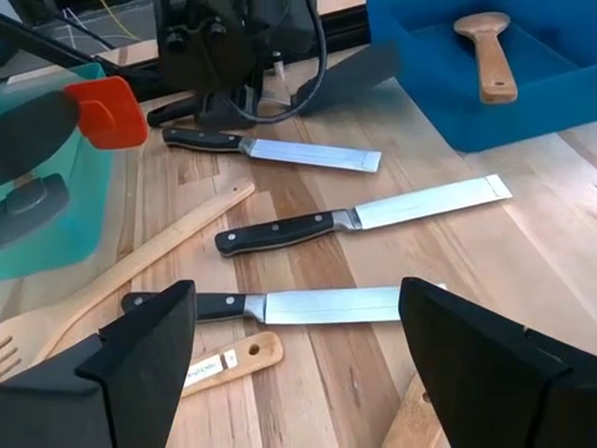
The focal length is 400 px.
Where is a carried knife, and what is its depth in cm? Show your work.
Location: (202, 141)
Endpoints: (163, 136), (378, 162)
Size in the image = √((378 − 163)² + (162 − 136)²) = 217 px
Actual size ≈ 23.1 cm
Depth = focal length × actual size / size in the image = 400 × 23.1 / 217 = 42.6 cm
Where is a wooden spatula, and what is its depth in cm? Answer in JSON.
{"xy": [16, 344], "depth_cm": 31.2}
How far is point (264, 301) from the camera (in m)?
0.293
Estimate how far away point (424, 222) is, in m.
0.328
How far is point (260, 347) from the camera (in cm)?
27.5
